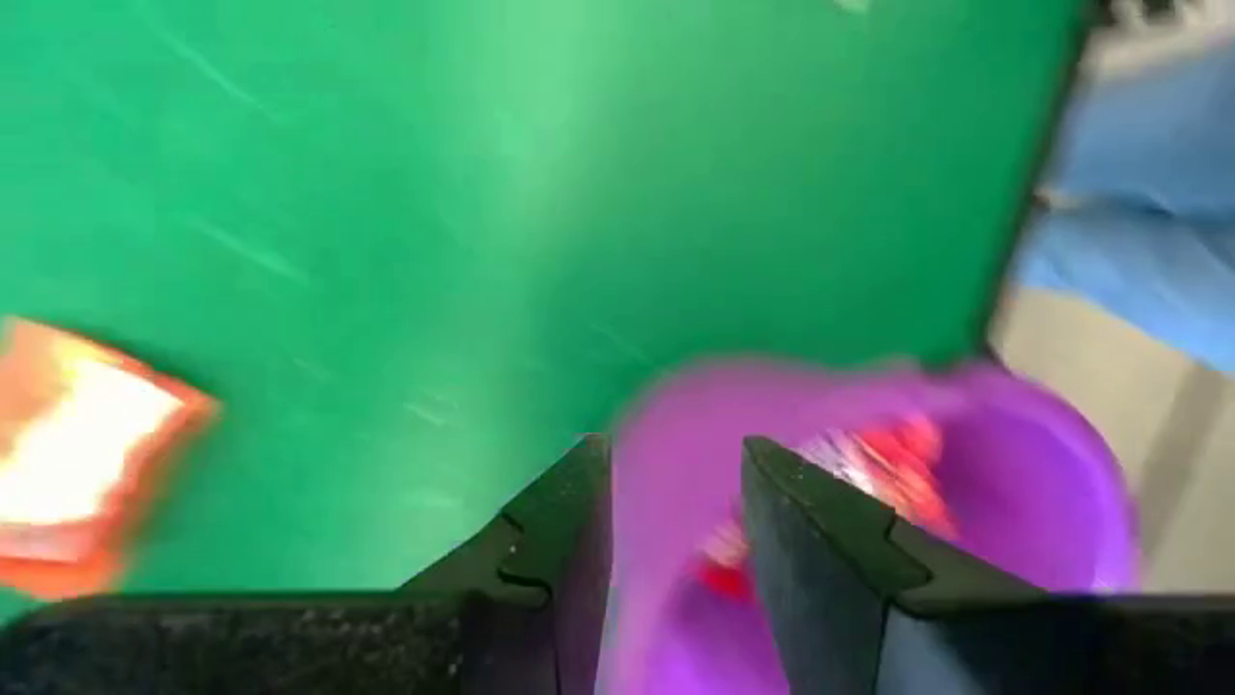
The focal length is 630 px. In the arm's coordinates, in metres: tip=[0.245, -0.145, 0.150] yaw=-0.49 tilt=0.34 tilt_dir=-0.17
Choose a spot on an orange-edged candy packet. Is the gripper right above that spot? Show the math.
Orange-edged candy packet: pixel (97, 416)
Spot straight below the gripper: (526, 314)
Gap right in the image ~ -0.145 m
Gap up in the image ~ -0.023 m
Image right, in the arm's axes = (cos(yaw), sin(yaw)) = (cos(-0.49), sin(-0.49)) = (0.882, -0.471)
Image up, in the arm's axes = (-sin(yaw), cos(yaw)) = (0.471, 0.882)
Move = gap right * image right + gap up * image up = -0.145 * (0.882, -0.471) + (-0.023) * (0.471, 0.882) = (-0.139, 0.048) m
New position = tip + move = (0.245, -0.145) + (-0.139, 0.048) = (0.106, -0.097) m
Length of the move = sqrt((-0.139)**2 + 0.048**2) = 0.147 m
Lined up (within 0.02 m)? 0.147 >= 0.02, so no
